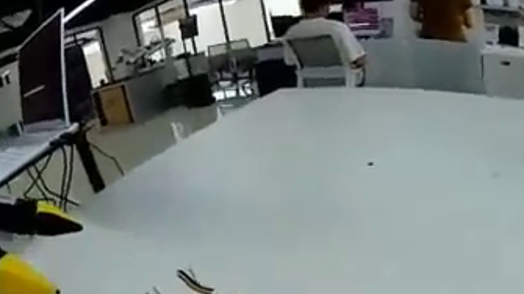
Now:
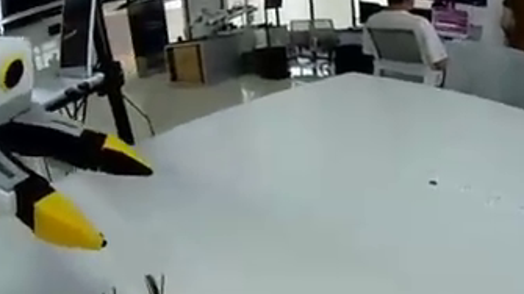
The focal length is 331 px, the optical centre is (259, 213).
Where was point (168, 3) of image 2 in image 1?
[86, 48]
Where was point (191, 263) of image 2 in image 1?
[208, 255]
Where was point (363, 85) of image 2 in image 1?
[292, 99]
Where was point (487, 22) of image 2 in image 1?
[397, 14]
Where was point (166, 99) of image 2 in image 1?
[100, 144]
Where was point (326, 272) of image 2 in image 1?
[309, 238]
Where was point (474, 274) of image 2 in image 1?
[415, 216]
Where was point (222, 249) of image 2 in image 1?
[228, 241]
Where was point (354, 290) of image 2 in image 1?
[333, 243]
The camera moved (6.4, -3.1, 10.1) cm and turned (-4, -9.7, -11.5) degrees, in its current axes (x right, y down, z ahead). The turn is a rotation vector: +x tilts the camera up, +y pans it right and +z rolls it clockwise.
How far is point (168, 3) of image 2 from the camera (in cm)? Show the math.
Same point in image 1: (86, 48)
Lens distortion: too large to triangulate
Depth ~ 522.9 cm
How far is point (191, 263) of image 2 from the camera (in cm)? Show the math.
Same point in image 1: (208, 255)
Lens distortion: small
Without the rotation = (208, 255) rotated by (4, 9.7, 11.5) degrees = (259, 226)
Disparity in x = 259 - 191 = 68 px
Pixels from centre = 259 - 259 = 0 px
Depth = (focal length * move right - pixels from centre * move ahead) / disparity = (331 * 6.4 - 0 * 10.1) / 68 = (2118.4 - 0) / 68 = 2118.4 / 68 = 31.2 cm
